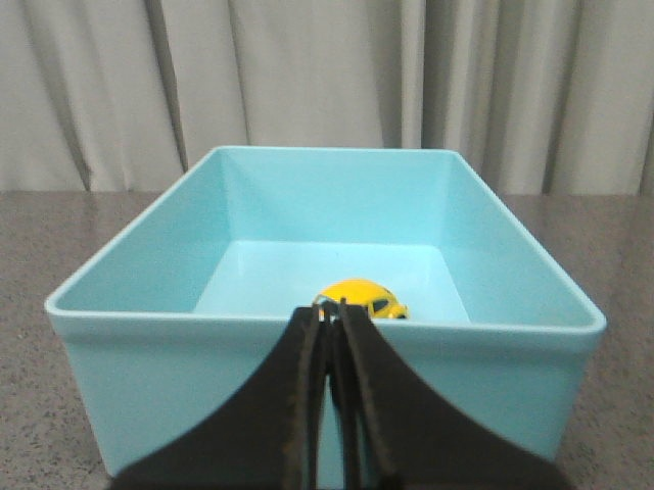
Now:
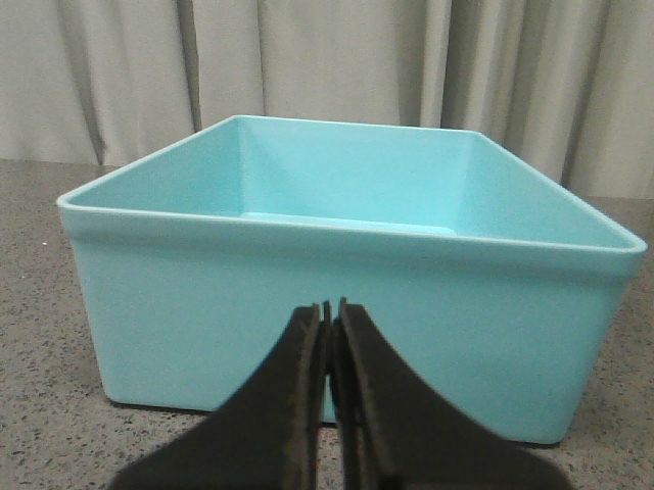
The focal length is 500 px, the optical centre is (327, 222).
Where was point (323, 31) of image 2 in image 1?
[299, 45]
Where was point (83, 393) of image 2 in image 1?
[86, 470]
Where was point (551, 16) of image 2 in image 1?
[526, 16]
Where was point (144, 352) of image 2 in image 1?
[140, 437]
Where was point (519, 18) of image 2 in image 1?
[495, 20]
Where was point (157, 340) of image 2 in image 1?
[151, 427]
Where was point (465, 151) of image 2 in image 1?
[444, 171]
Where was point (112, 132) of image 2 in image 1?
[96, 157]
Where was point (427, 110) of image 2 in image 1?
[408, 116]
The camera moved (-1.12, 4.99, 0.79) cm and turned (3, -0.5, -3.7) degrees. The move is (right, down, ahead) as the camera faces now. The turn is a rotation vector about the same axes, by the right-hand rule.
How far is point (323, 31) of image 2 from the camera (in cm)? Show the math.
Same point in image 1: (299, 45)
Lens distortion: small
With the camera's turn undone = (299, 45) rotated by (-3, 0.5, 3.7) degrees = (314, 73)
Parallax in y = 73 - 31 = 42 px
Pixels from centre = 73 - 222 = -149 px
Depth = (focal length · move down - pixels from centre · move ahead) / parallax = (500 · 4.99 - (-149) · 0.79) / 42 = (2495 - (-117.71)) / 42 = 2612.71 / 42 = 62.2 cm
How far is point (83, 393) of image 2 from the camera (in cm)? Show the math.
Same point in image 1: (86, 470)
Lens distortion: small
With the camera's turn undone = (86, 470) rotated by (-3, 0.5, 3.7) degrees = (68, 486)
Parallax in y = 486 - 393 = 93 px
Pixels from centre = 486 - 222 = 264 px
Depth = (focal length · move down - pixels from centre · move ahead) / parallax = (500 · 4.99 - 264 · 0.79) / 93 = (2495 - 208.56) / 93 = 2286.44 / 93 = 24.6 cm
